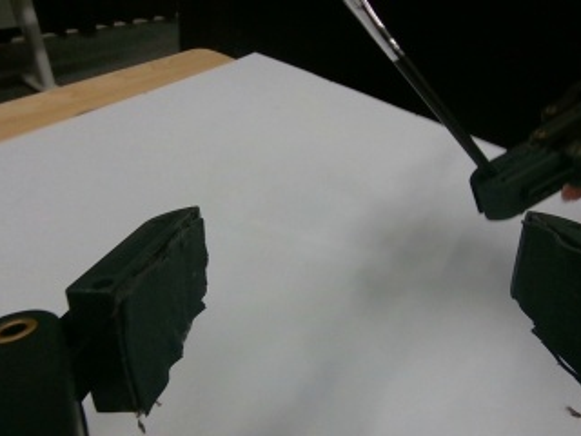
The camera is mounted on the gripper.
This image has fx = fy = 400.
**From the camera, how far is the stick seen at x=420, y=82? [cm] Round it. Digits only.**
16

**What distance is the point at x=273, y=269 from the camera at? [cm] Round it. Digits only.**
28

**Which object has the greater depth, the point at x=39, y=298 or the point at x=209, y=153?**
point at x=209, y=153

**What's the z-distance of the point at x=289, y=53 from the camera? [cm] Round it. Digits only.**
137

**Which of the point at x=222, y=342 or the point at x=246, y=178 is the shorter distance from the camera?**
point at x=222, y=342

**Depth estimate for the point at x=516, y=218, please. [cm] Round it. Digits only.**
35

**The stick seen at x=420, y=82 is how far from the point at x=209, y=153? [cm] Round it. Digits only.**
25

